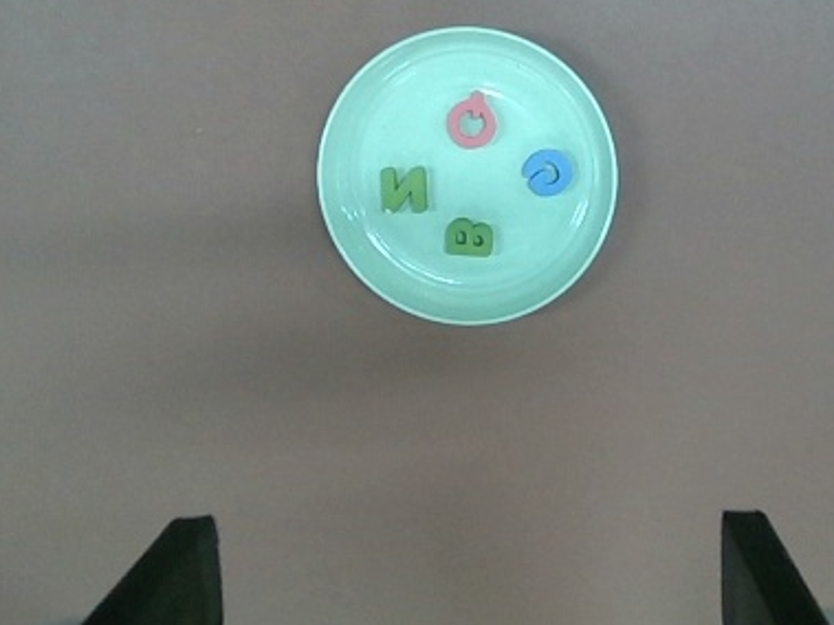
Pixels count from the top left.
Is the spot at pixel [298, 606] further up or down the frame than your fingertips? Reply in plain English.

The spot at pixel [298, 606] is further down in the frame.

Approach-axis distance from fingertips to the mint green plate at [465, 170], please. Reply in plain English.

The along-axis distance from the fingertips to the mint green plate works out to 426mm.

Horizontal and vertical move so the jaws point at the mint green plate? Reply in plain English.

The lateral and vertical move bringing the gripper in line with the mint green plate is 27mm to the left and 44mm up.

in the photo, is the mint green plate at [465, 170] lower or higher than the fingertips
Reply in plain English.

The mint green plate at [465, 170] is higher in the photo.

